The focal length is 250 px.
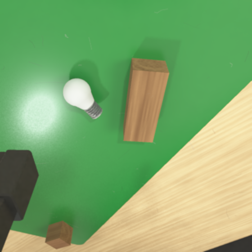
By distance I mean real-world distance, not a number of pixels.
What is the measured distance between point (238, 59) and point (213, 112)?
5.9 cm

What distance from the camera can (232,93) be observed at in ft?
0.79

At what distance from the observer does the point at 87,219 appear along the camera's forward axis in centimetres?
38.8

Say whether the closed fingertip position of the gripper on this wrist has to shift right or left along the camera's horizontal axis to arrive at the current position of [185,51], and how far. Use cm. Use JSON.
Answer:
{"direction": "right", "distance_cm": 3.8}

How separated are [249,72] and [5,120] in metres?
0.24

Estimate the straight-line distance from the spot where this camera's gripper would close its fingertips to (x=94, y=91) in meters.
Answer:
0.16

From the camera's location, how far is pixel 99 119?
25.9 centimetres

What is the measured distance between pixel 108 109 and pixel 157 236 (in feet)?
0.95

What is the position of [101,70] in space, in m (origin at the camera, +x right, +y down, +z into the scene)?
(-0.022, -0.050, 0.222)

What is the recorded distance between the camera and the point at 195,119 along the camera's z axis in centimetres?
26.2

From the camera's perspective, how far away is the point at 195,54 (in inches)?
8.45

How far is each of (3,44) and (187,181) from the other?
266mm

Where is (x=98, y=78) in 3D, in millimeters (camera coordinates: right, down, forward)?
(-25, -43, 228)

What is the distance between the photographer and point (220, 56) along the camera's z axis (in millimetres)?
216

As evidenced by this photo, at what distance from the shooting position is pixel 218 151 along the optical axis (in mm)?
296

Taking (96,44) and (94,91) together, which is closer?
(96,44)

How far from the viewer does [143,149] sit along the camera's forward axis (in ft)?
0.95

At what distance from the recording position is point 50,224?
15.53 inches

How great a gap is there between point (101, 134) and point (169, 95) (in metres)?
0.09

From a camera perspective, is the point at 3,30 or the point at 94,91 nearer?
the point at 3,30

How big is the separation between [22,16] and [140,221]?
33.1 centimetres

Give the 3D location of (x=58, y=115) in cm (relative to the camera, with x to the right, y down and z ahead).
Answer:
(-6.9, -1.1, 25.4)

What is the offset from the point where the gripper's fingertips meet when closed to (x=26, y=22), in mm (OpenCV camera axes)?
(-93, -96, 104)

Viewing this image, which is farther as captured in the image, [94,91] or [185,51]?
[94,91]
